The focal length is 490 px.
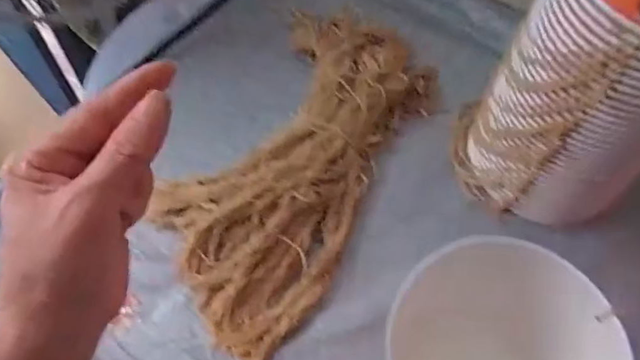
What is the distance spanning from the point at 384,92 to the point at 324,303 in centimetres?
24.5

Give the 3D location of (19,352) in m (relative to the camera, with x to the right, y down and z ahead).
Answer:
(-0.143, 0.082, 0.232)

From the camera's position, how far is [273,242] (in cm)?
48.3

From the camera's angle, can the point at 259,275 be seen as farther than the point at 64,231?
Yes

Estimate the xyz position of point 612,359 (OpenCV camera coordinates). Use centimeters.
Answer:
(20.2, 12.3, 33.7)

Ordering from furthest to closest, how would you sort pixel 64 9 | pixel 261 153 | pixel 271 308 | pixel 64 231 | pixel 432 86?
pixel 64 9 > pixel 432 86 > pixel 261 153 > pixel 271 308 > pixel 64 231

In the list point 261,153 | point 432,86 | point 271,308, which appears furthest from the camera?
point 432,86

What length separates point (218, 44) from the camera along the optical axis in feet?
2.11

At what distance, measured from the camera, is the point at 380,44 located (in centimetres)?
60.5

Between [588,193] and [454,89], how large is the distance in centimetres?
19.8

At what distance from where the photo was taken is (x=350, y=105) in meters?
0.55

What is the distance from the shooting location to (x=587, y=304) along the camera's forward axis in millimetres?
361

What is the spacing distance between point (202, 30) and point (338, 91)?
0.711 ft

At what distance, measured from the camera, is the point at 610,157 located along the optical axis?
456 millimetres

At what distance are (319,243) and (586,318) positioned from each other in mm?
242

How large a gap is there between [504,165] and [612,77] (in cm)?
15.6

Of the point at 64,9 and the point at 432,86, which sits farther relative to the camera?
the point at 64,9

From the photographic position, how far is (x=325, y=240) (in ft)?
1.64

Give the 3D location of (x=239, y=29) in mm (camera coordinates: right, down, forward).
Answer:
(-107, -200, 657)

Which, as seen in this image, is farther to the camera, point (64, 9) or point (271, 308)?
point (64, 9)

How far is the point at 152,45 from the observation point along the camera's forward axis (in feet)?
2.21

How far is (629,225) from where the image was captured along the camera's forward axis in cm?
52.1

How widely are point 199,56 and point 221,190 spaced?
221 mm
